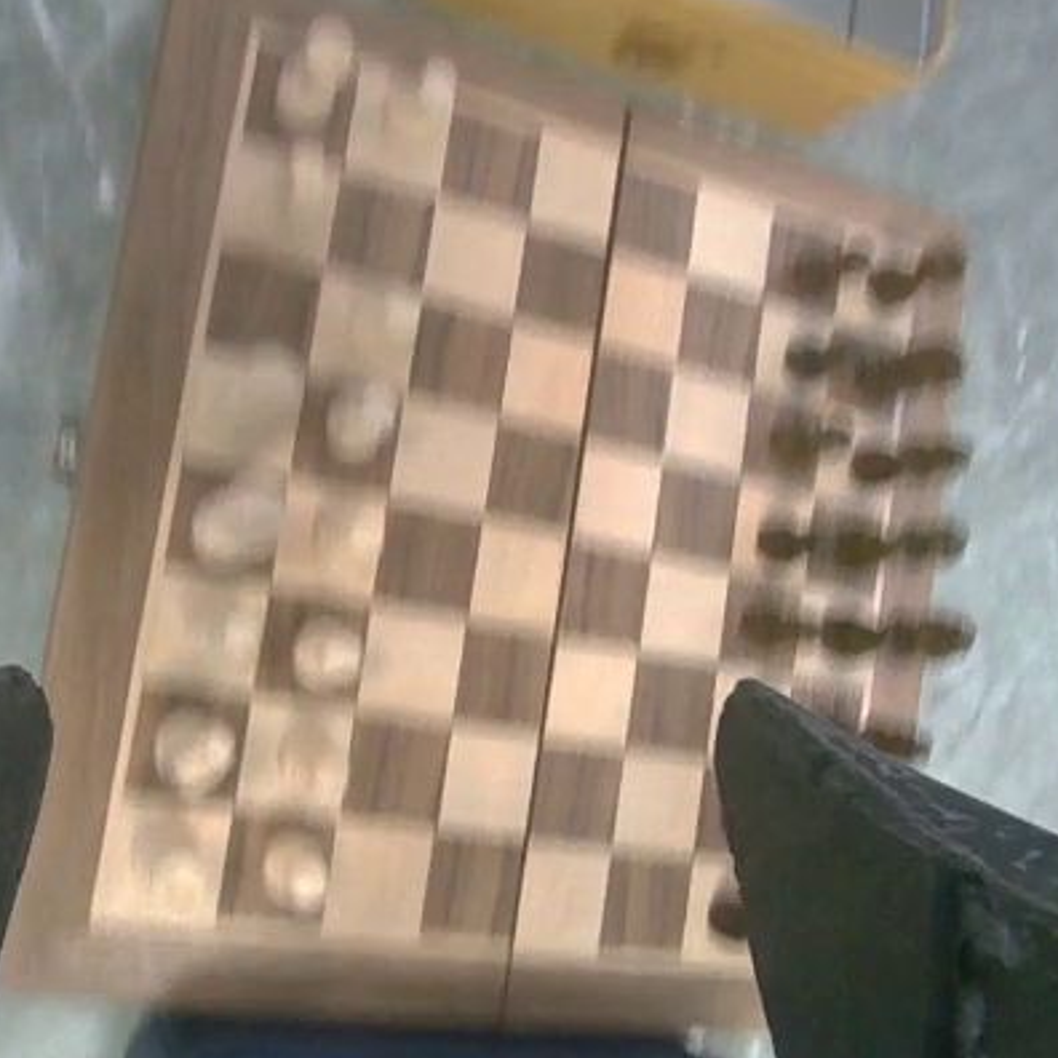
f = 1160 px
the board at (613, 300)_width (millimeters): 252
